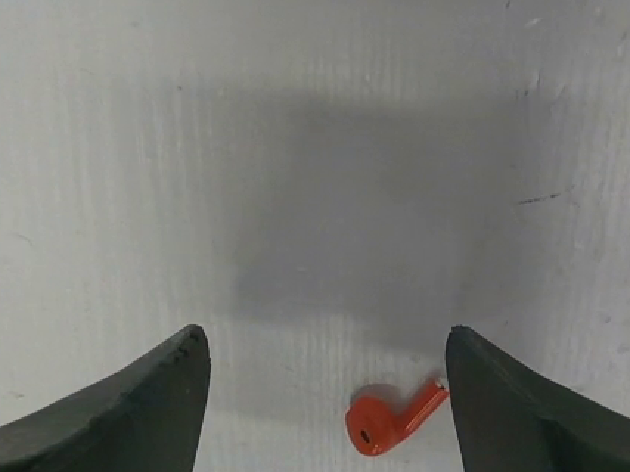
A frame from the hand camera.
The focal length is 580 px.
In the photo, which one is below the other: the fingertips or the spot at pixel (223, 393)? the spot at pixel (223, 393)
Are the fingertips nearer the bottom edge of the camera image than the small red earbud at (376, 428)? no
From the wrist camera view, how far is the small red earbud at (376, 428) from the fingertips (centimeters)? roughly 3.4 centimeters
